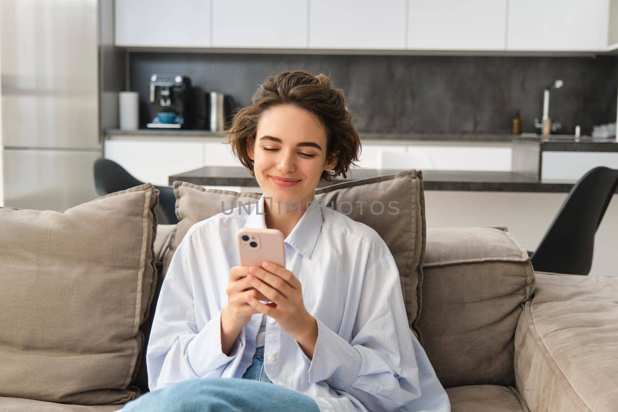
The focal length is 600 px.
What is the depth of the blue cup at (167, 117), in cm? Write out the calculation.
Edge pixels: (156, 117), (180, 118)
True span ≈ 19.1 cm
Apparent span = √((180 − 156)² + (118 − 117)²) = 24 px
Depth = focal length × true span ÷ apparent span = 600 × 19.1 ÷ 24 = 477.5 cm
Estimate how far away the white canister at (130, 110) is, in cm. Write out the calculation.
Edge pixels: (129, 91), (128, 130)
True span ≈ 31.6 cm
Apparent span = √((129 − 128)² + (130 − 91)²) = 39 px
Depth = focal length × true span ÷ apparent span = 600 × 31.6 ÷ 39 = 486.2 cm
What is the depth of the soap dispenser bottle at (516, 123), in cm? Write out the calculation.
Edge pixels: (517, 110), (516, 135)
True span ≈ 19.8 cm
Apparent span = √((517 − 516)² + (135 − 110)²) = 25 px
Depth = focal length × true span ÷ apparent span = 600 × 19.8 ÷ 25 = 475.2 cm
